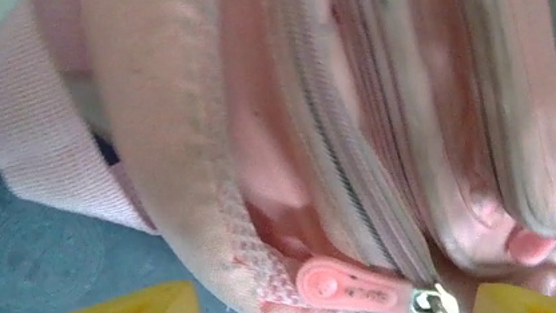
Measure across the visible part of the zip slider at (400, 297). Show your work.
Actual size ≈ 4.6 cm
Edge pixels: (296, 277), (458, 309)
Apparent size = √((458 − 296)² + (309 − 277)²) = 165 px
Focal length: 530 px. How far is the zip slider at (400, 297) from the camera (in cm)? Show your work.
Distance = focal length × actual size / apparent size = 530 × 4.6 / 165 = 14.8 cm
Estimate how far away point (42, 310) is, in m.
0.147
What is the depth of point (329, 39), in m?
0.154
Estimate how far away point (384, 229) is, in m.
0.139
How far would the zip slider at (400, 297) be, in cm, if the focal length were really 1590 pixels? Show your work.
Distance = focal length × actual size / apparent size = 1590 × 4.6 / 165 = 44.3 cm
